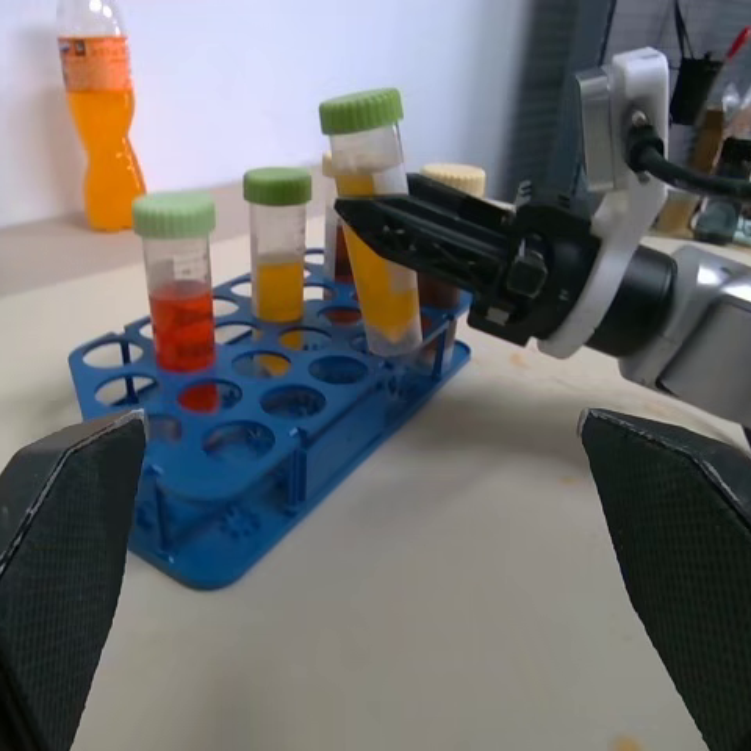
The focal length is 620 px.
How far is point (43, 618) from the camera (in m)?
0.065
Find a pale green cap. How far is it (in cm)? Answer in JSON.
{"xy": [269, 186], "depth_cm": 29.0}
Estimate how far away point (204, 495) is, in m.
0.210
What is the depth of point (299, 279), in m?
0.326
